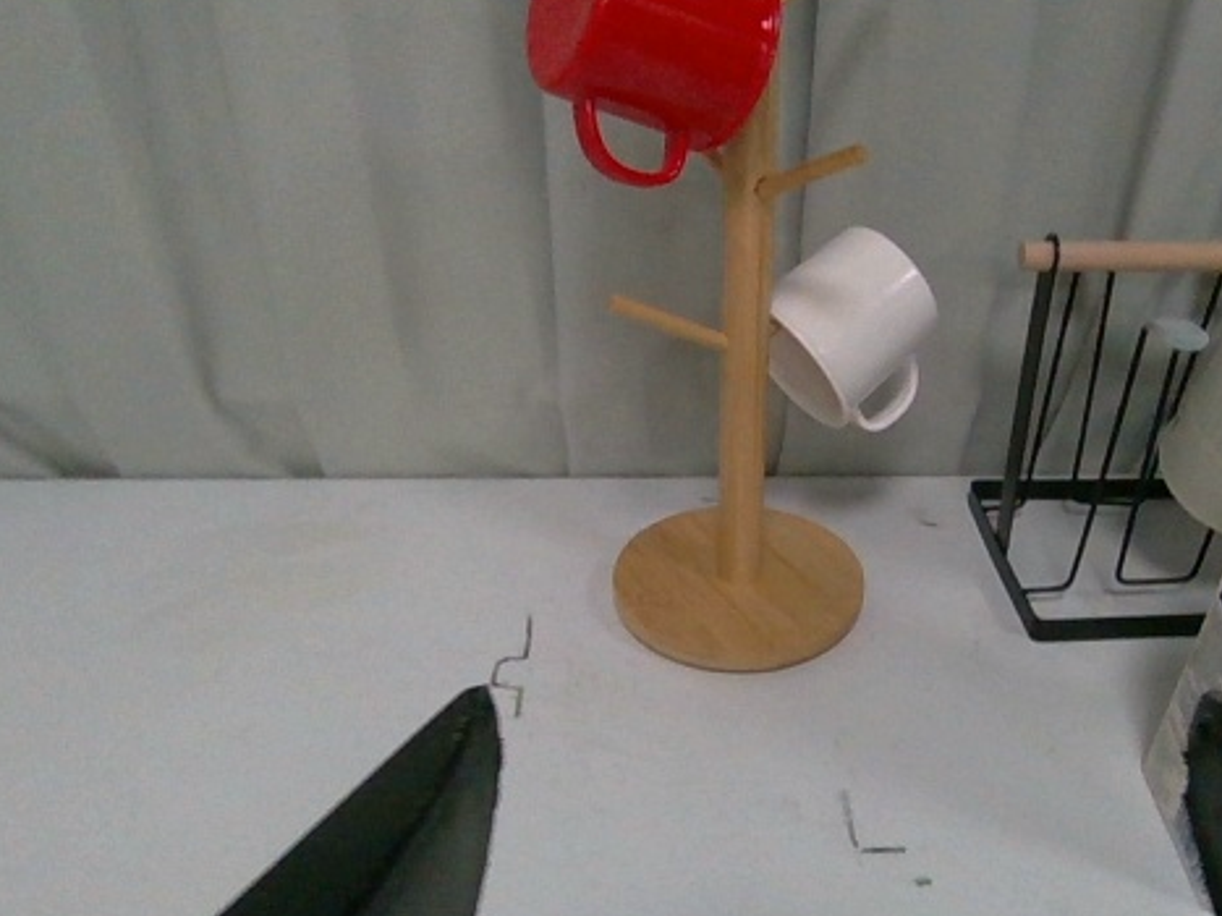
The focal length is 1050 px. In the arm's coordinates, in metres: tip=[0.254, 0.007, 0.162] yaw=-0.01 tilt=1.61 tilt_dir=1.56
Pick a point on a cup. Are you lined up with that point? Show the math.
Cup: at (655, 19)
Where the gripper would land if lowered vertically: below the picture
Error right in the picture ≈ -0.032 m
Error up in the picture ≈ 0.293 m
Picture right, in the arm's axes = (cos(yaw), sin(yaw)) = (cos(-0.01), sin(-0.01)) = (1.000, -0.010)
Picture up, in the arm's axes = (-sin(yaw), cos(yaw)) = (0.010, 1.000)
Move = error right * picture right + error up * picture up = -0.032 * (1.000, -0.010) + 0.293 * (0.010, 1.000) = (-0.029, 0.293) m
New position = tip + move = (0.254, 0.007) + (-0.029, 0.293) = (0.225, 0.300) m
Distance to move = sqrt((-0.029)^2 + 0.293^2) = 0.294 m
Lined up (within 0.02 m)? 0.294 >= 0.02, so no
